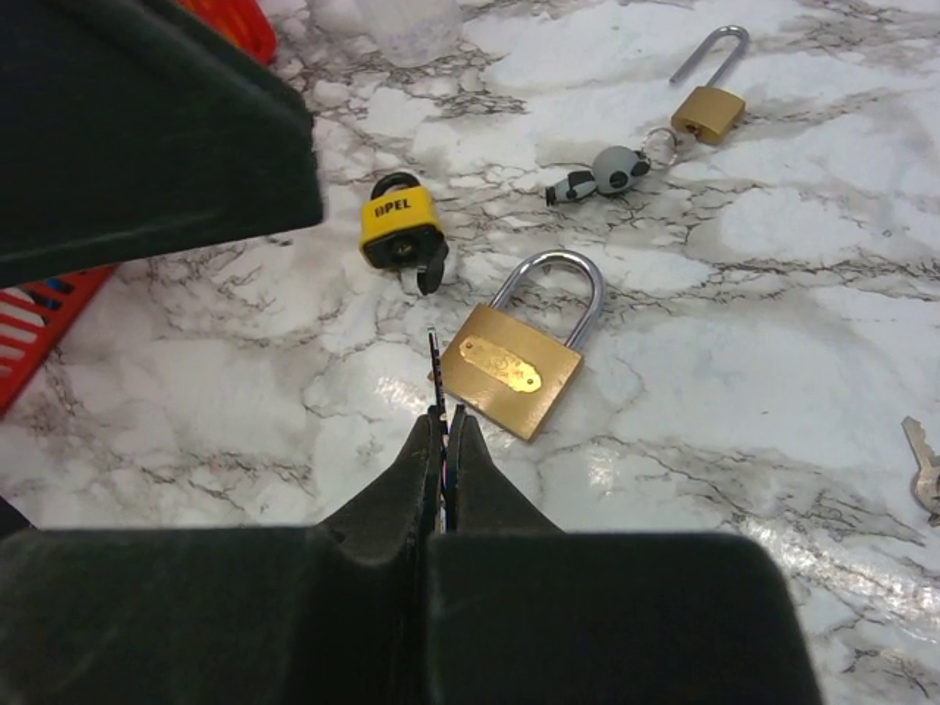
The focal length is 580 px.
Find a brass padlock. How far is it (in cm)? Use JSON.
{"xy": [510, 370], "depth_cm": 29.0}
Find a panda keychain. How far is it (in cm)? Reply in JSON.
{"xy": [619, 168], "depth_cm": 30.6}
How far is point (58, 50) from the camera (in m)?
0.057
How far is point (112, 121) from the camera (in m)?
0.061
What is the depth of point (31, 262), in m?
0.066
